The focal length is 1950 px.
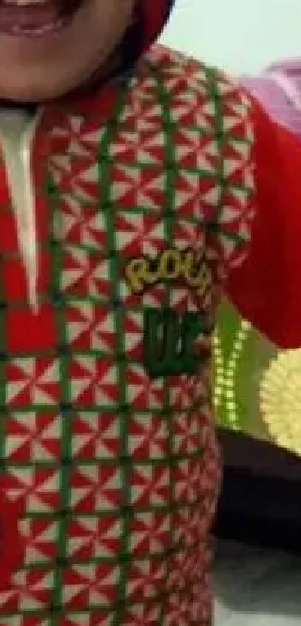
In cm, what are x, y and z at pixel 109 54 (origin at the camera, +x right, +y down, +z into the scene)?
(-2, -11, 82)

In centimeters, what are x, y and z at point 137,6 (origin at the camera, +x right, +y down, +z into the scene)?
(-1, -13, 82)

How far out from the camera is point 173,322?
0.82 metres

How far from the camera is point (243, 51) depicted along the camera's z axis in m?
2.07

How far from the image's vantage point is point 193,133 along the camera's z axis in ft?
2.72

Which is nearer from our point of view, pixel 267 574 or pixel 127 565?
pixel 127 565

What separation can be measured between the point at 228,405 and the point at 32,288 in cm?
79

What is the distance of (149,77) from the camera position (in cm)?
84

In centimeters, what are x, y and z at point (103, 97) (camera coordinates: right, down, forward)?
(-2, -9, 82)

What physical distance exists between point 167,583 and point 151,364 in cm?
10

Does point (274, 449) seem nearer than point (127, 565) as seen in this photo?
No

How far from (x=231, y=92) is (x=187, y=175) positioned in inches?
2.0

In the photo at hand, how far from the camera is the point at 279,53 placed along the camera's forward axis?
80.4 inches

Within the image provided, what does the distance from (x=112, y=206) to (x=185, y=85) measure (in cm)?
7

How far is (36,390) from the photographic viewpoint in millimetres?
795

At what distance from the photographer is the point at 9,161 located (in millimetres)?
798

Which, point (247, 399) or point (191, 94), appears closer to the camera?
point (191, 94)

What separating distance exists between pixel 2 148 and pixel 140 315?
3.5 inches

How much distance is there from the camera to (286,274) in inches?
33.7

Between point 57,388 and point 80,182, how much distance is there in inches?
3.4

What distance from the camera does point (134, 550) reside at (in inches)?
32.3
